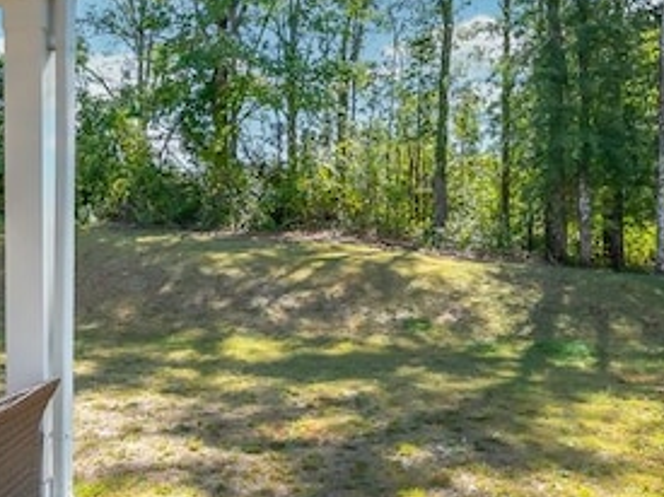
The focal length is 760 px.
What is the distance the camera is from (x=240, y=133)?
1037cm

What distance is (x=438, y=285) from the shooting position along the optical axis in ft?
27.7

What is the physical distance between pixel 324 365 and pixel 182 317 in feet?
6.15

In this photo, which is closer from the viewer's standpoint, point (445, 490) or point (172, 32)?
point (445, 490)

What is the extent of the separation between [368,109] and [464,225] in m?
2.25

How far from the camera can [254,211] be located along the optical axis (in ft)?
34.1

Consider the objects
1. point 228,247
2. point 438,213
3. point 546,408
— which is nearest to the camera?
point 546,408

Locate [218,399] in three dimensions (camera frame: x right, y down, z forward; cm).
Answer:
(-80, 104, 524)

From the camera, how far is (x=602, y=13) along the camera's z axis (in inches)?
393

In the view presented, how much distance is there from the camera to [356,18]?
37.0 feet

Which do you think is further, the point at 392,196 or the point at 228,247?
the point at 392,196

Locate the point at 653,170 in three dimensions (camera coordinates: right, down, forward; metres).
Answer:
(3.78, -0.98, 9.95)

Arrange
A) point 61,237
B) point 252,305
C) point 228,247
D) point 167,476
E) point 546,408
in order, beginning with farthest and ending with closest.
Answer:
1. point 228,247
2. point 252,305
3. point 546,408
4. point 167,476
5. point 61,237

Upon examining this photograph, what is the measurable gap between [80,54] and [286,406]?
7.37 meters

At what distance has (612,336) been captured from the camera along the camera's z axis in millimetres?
7617

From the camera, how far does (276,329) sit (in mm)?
7420

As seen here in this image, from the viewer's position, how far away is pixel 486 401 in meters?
5.48

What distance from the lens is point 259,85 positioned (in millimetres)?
10155

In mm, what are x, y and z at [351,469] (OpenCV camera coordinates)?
(74, 1138, 4072)

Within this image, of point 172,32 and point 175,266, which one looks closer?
point 175,266

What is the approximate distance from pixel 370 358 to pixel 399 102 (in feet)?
20.5

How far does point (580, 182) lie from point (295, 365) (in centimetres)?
532

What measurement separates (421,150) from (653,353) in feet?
18.4
